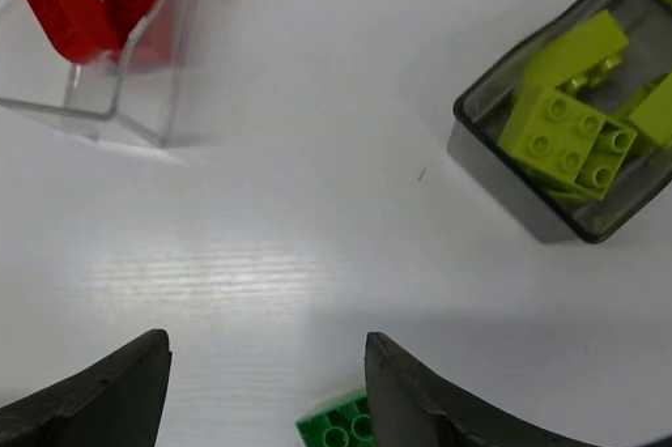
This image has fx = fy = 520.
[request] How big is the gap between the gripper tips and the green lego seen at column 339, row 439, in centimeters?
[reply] 13.3 centimeters
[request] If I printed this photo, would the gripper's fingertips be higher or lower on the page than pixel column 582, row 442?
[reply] Higher
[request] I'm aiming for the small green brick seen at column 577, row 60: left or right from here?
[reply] Right
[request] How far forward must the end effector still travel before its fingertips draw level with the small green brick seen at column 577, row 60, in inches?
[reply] 5.4 inches
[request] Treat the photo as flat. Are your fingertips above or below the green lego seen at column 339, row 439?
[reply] Above
